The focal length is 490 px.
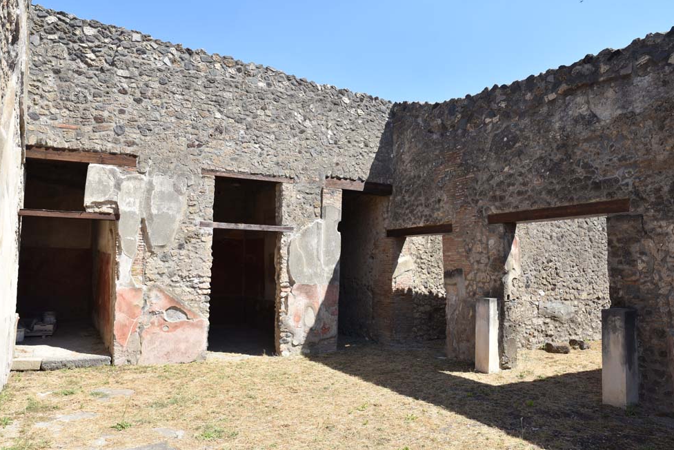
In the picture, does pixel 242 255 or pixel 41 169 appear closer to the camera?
pixel 41 169

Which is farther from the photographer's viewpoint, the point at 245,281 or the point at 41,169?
the point at 245,281

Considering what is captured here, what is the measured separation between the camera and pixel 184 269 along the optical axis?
816 cm

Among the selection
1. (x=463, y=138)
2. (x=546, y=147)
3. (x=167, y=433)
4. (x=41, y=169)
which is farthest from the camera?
(x=41, y=169)

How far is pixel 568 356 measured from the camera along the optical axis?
9198 millimetres

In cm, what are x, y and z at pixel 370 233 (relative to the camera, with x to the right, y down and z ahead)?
(75, 18, 1090)

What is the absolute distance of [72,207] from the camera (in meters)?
11.4

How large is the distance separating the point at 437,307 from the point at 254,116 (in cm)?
577

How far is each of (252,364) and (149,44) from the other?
560cm

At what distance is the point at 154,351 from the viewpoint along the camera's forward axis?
787 cm

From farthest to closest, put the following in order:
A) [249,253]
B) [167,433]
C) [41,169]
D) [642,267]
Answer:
1. [249,253]
2. [41,169]
3. [642,267]
4. [167,433]

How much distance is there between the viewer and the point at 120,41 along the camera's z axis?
7851mm

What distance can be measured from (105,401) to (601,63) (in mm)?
7544

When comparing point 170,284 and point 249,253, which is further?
point 249,253

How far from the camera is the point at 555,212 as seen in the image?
698 centimetres

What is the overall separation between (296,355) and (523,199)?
4832 millimetres

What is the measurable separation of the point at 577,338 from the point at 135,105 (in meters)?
9.65

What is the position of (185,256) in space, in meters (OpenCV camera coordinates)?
(-2.53, 0.52, 8.19)

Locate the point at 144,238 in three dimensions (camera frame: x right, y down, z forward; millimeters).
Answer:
(-3098, 221, 7877)

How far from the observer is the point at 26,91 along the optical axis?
685 cm

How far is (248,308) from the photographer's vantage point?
507 inches

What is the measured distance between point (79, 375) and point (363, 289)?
19.4ft

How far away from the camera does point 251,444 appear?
4510mm
